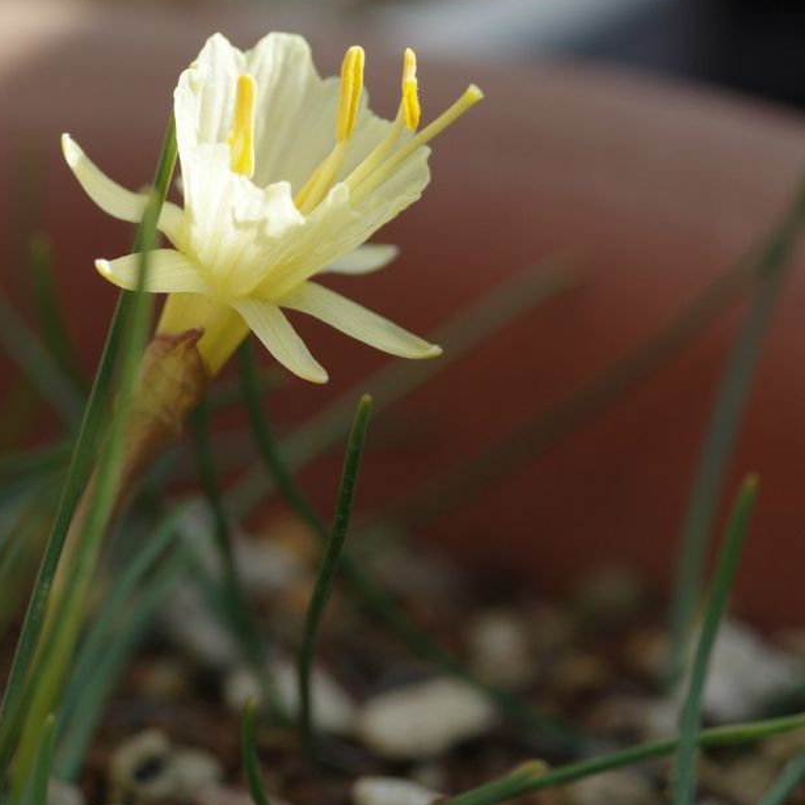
Q: Looking at this picture, how long is the flower petal near (358, 321)?
A: It comes to about 1.3 centimetres.
